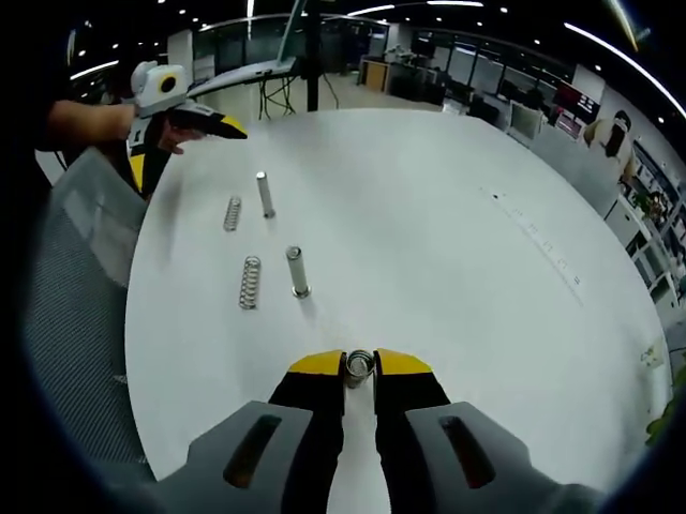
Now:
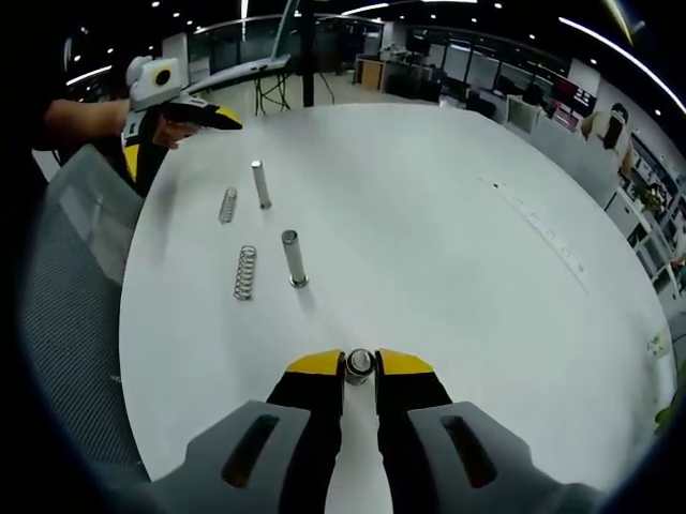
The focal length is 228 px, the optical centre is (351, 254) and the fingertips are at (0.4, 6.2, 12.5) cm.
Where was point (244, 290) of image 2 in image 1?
[249, 299]
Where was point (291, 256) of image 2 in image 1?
[294, 269]
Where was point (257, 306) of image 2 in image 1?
[261, 315]
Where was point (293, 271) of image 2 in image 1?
[296, 283]
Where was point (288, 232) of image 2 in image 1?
[293, 249]
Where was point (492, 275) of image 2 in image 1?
[488, 288]
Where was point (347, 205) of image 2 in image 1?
[350, 214]
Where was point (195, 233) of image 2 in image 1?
[200, 240]
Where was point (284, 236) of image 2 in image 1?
[289, 252]
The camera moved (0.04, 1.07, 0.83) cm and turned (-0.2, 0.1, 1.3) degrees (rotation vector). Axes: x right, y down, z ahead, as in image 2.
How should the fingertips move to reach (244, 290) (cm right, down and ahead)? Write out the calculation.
In image 1: (249, 299)
Lens distortion: too large to triangulate
Depth ≈ 18.5 cm
Right of the camera ≈ -9.4 cm
Down from the camera ≈ 3.2 cm
Offset = (right, down, depth) - fingertips = (-9.4, 3.2, 18.5) - (0.4, 6.2, 12.5) = (-9.8, -3.0, 6.0) cm
Would the fingertips close on that exact spot? no
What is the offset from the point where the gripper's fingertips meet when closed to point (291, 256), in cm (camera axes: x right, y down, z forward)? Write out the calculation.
In image 1: (294, 269)
Lens distortion: small
Without the rotation = (294, 269) rotated by (0.2, -0.1, -1.3) degrees = (294, 270)
Shift in y = 270 - 256 = 14 px
Pixels from centre = 270 - 254 = 16 px
Depth = (focal length * move down - pixels from centre * move ahead) / shift = (228 * 1.07 - 16 * 0.83) / 14 = (243.96 - 13.28) / 14 = 230.68 / 14 = 16.5 cm
Right of the camera ≈ -4.5 cm
Down from the camera ≈ 0.2 cm
Offset = (right, down, depth) - fingertips = (-4.5, 0.2, 16.5) - (0.4, 6.2, 12.5) = (-4.9, -6.0, 4.0) cm
Would the fingertips close on that exact spot? no
